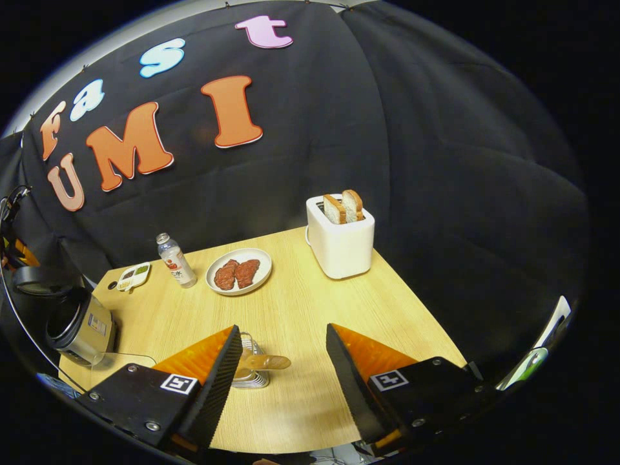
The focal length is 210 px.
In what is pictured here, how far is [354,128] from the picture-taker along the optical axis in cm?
64.8

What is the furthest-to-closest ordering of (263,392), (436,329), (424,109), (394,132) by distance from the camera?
(394,132), (424,109), (436,329), (263,392)

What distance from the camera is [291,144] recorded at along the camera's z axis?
635 millimetres

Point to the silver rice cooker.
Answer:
(81, 329)

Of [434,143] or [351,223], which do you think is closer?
[351,223]

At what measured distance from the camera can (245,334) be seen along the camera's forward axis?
0.27 m

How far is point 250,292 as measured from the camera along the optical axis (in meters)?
0.49

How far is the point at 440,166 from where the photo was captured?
0.55 metres

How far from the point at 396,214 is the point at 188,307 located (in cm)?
82.2

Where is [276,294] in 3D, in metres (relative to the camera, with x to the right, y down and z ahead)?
(-0.077, 0.170, 0.477)

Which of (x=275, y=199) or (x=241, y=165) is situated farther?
(x=275, y=199)

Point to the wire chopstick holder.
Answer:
[251,378]

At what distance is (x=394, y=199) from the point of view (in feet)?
2.57

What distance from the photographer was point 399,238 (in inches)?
32.26

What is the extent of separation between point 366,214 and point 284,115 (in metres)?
0.45

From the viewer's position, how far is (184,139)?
525mm

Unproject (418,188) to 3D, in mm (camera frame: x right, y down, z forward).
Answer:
(396, -179, 662)

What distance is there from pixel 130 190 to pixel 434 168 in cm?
108.0

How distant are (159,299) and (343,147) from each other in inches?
33.17
